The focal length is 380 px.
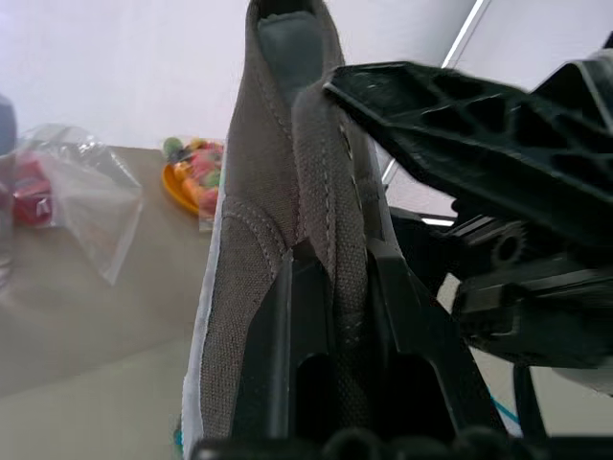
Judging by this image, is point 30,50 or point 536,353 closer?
point 536,353

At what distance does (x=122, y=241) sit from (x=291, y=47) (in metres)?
0.331

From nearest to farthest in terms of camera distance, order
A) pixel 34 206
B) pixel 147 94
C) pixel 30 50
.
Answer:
pixel 34 206 → pixel 30 50 → pixel 147 94

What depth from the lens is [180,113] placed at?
0.598 meters

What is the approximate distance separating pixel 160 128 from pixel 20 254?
0.312m

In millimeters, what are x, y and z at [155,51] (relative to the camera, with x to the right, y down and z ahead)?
(-211, -255, 527)

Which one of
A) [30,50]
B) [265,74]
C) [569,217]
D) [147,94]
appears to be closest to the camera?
[569,217]

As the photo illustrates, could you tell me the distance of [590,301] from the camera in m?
0.084

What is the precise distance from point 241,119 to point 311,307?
77mm

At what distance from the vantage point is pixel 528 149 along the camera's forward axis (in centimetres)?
6.8

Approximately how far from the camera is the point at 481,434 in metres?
0.051

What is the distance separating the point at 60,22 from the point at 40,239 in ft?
0.893

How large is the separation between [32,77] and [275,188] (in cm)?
50.3

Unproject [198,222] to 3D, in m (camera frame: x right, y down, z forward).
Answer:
(-0.135, -0.011, 0.480)

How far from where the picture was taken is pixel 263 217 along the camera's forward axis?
0.108 m

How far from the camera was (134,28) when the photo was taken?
19.52 inches

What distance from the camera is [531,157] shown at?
67 millimetres

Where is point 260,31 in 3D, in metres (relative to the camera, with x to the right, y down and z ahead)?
(-0.016, -0.069, 0.129)

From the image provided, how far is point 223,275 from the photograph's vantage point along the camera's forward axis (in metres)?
0.108

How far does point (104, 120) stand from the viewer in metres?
0.529

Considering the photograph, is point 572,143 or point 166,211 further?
point 166,211

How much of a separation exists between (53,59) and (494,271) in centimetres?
55.1

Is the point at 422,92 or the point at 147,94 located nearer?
the point at 422,92
